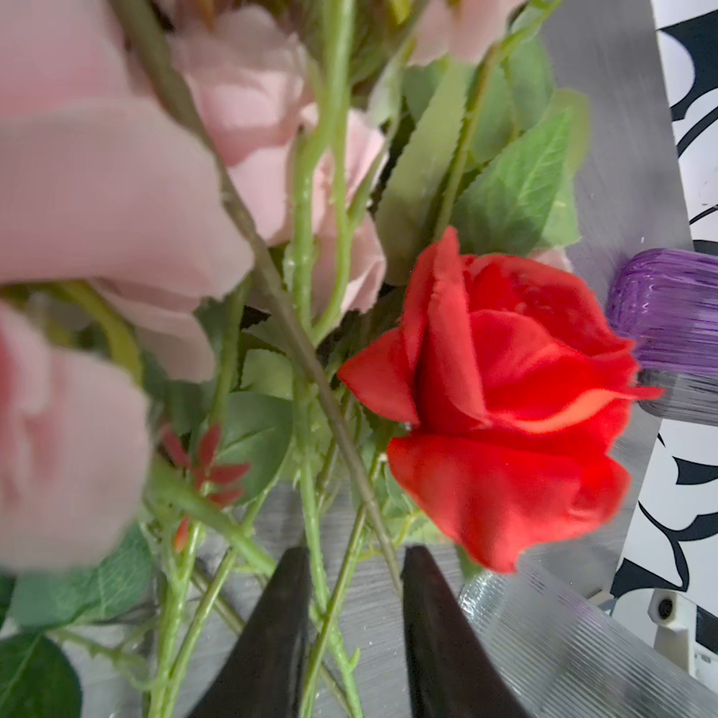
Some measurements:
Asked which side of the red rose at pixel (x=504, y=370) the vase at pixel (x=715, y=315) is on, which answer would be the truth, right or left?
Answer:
Right.
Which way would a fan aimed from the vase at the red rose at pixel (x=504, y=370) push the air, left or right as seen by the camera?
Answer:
Left.
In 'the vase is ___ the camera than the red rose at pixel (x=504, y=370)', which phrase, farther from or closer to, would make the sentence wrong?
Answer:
Closer to.
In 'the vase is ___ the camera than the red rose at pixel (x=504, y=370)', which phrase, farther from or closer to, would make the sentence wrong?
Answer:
Closer to.
